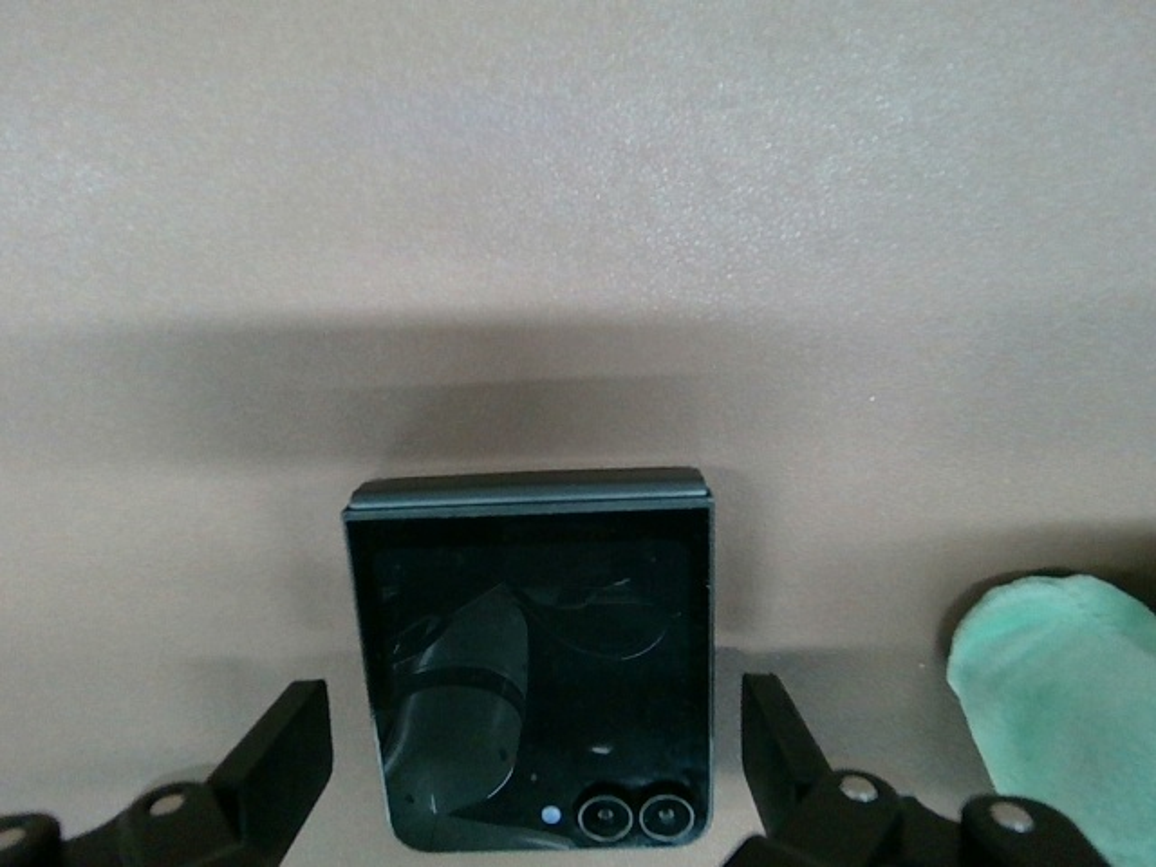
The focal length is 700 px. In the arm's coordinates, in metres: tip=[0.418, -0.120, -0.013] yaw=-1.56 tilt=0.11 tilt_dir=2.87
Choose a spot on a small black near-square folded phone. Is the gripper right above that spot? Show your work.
Small black near-square folded phone: pixel (533, 660)
Where the gripper would land: (536, 690)
Gap right in the image: about 0.002 m
Gap up in the image: about 0.023 m
Image right, in the arm's axes = (cos(yaw), sin(yaw)) = (cos(-1.56), sin(-1.56)) = (0.011, -1.000)
Image up, in the arm's axes = (-sin(yaw), cos(yaw)) = (1.000, 0.011)
Move = gap right * image right + gap up * image up = 0.002 * (0.011, -1.000) + 0.023 * (1.000, 0.011) = (0.023, -0.002) m
Target = tip + move = (0.418, -0.120) + (0.023, -0.002) = (0.441, -0.122) m
Length of the move = sqrt(0.023^2 + (-0.002)^2) = 0.023 m
Lined up (within 0.02 m)? 0.023 >= 0.02, so no
